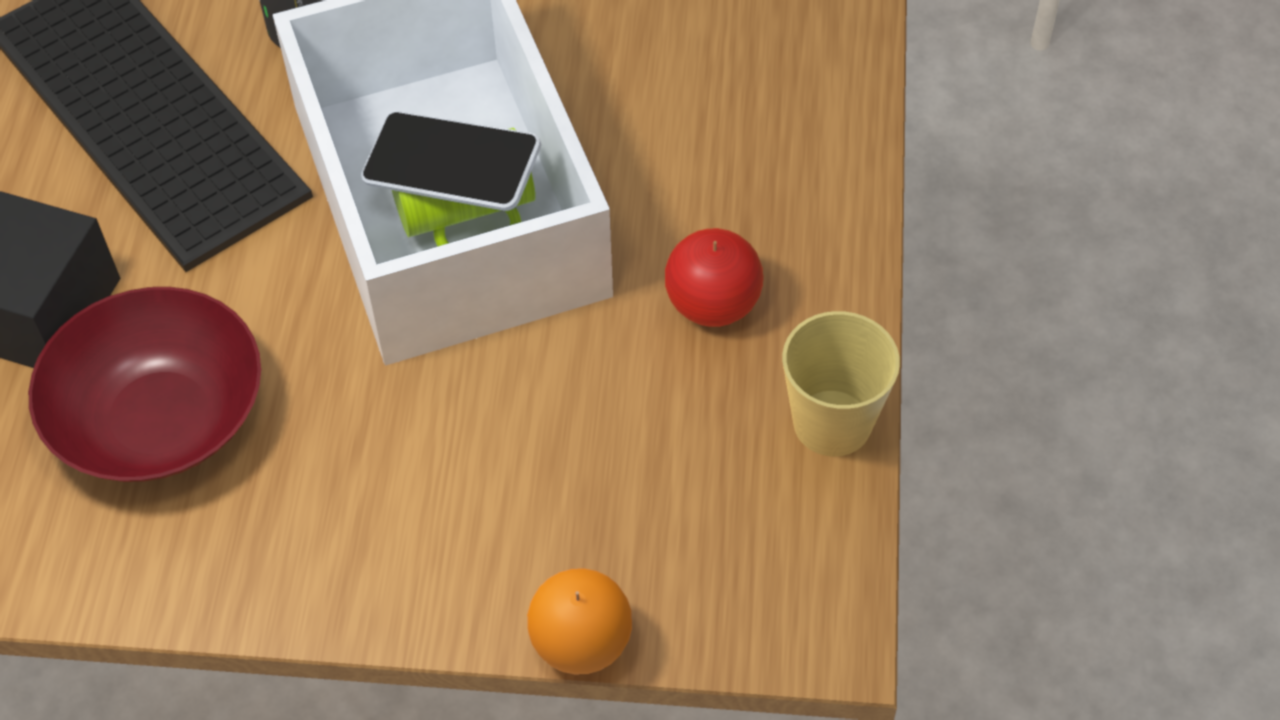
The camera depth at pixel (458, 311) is 1.57 metres.
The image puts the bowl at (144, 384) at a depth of 1.58 metres.
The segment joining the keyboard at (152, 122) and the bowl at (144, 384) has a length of 0.27 metres.
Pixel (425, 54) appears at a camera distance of 1.74 metres.
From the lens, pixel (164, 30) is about 1.79 metres away.
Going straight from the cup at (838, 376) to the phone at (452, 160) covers 0.36 metres.
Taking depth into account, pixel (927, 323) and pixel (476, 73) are 1.03 metres apart.
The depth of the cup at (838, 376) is 1.56 metres.
